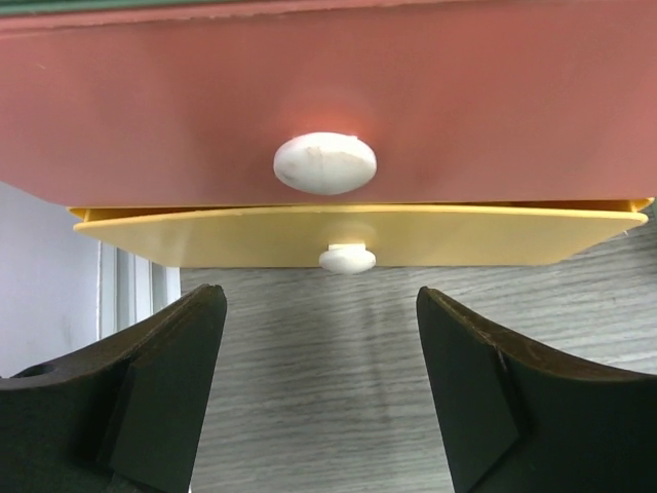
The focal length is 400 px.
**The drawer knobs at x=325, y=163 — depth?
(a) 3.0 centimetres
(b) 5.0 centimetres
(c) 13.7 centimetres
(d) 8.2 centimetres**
d

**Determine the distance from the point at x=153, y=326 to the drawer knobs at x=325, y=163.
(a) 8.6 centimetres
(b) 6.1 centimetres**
b

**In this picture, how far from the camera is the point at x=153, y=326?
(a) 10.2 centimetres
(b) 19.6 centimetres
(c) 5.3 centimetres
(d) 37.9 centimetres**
a

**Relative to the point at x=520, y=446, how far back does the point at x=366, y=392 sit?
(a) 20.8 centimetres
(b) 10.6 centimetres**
b

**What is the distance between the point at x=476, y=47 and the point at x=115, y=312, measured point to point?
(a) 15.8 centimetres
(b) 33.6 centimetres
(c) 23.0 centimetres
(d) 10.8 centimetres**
c

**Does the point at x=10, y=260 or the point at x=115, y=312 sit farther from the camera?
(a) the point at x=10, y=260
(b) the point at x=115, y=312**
b

